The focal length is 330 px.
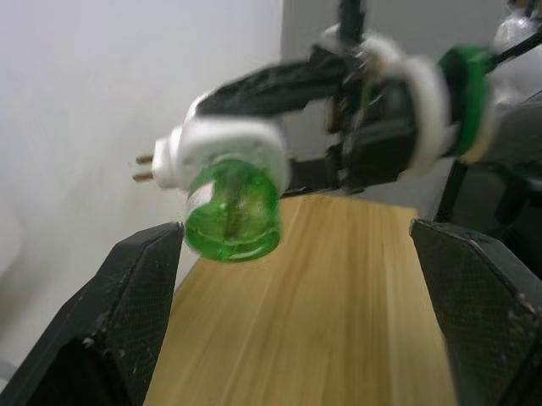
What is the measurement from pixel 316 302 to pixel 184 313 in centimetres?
14.7

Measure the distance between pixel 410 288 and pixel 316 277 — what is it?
114 millimetres

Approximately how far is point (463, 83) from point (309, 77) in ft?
0.25

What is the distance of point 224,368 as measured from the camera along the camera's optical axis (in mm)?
305

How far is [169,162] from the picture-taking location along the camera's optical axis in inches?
5.54

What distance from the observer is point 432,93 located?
0.15m

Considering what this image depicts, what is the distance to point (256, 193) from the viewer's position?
12.6cm

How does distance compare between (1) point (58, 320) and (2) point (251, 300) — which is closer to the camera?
(1) point (58, 320)

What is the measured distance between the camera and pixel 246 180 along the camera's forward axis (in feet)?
0.42

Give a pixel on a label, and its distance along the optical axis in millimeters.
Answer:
(201, 197), 121 millimeters

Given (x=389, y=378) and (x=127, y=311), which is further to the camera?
(x=389, y=378)

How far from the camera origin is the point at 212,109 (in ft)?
0.44

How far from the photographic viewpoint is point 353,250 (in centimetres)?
48.0

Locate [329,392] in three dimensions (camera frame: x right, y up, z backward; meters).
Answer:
(0.054, -0.169, -0.291)

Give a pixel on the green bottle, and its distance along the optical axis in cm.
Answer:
(233, 212), 11.9 cm

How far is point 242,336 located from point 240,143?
0.859 ft

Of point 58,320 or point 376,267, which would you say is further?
point 376,267

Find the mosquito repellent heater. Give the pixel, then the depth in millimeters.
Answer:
(227, 152), 132 millimeters

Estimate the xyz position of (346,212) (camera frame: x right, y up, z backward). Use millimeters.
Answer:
(131, -21, -566)

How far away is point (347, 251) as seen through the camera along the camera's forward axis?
0.48 m
